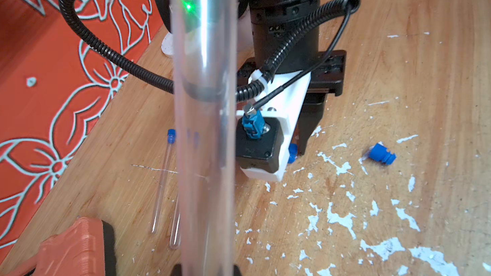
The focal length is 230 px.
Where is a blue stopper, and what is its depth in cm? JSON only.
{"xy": [379, 153], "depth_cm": 22.7}
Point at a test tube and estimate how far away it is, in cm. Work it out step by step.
Position in the image: (158, 198)
Edges: (154, 233), (172, 129)
Apparent size = √((172 - 154)² + (233 - 129)²) = 106 px
True size ≈ 15.7 cm
Distance from the camera = focal length × true size / apparent size = 230 × 15.7 / 106 = 34.1 cm
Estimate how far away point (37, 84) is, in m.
0.459
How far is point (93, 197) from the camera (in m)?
0.406
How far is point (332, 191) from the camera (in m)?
0.241
